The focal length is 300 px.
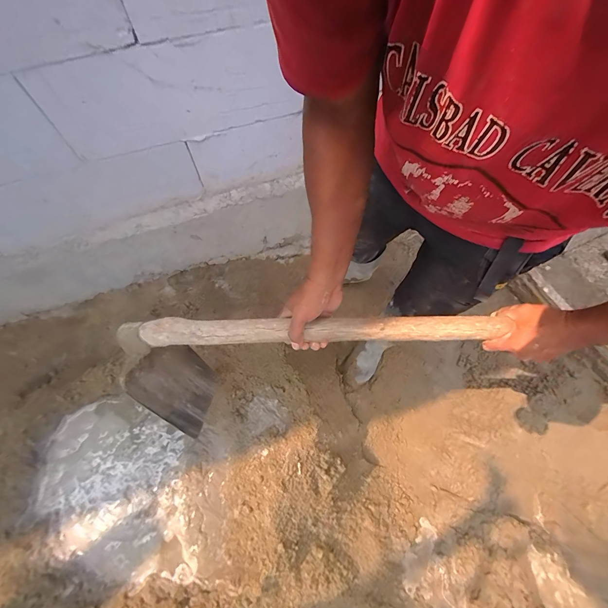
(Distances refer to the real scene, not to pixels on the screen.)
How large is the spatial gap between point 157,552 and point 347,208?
0.93 meters

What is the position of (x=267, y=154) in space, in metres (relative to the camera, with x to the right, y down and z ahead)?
(-0.107, -0.438, 0.883)

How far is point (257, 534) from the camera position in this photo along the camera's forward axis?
74.1cm

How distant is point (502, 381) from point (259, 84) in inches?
49.95

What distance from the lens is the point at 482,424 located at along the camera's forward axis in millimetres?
1080

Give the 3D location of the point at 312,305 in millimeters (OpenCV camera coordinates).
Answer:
(14, 3, 482)

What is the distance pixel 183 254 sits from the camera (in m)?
1.08

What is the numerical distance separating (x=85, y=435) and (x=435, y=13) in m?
1.11

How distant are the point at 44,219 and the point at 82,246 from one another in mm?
124

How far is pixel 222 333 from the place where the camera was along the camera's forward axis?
525mm

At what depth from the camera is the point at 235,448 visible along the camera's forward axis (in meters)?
0.85

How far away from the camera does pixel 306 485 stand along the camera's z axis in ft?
2.60

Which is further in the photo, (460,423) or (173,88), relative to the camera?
(460,423)

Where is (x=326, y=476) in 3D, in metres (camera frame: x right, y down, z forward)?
(0.061, 0.473, 0.826)

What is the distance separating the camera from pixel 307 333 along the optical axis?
51.3 cm

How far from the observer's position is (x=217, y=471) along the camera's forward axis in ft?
2.71

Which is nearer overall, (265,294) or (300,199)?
(300,199)

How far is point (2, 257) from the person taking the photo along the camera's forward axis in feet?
2.72

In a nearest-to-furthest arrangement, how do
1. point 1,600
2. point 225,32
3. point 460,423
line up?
point 225,32
point 1,600
point 460,423

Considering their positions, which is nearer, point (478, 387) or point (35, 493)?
point (35, 493)

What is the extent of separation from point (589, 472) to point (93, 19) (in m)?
1.75

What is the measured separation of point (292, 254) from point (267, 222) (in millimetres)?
244

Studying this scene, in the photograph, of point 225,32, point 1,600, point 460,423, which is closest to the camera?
point 225,32
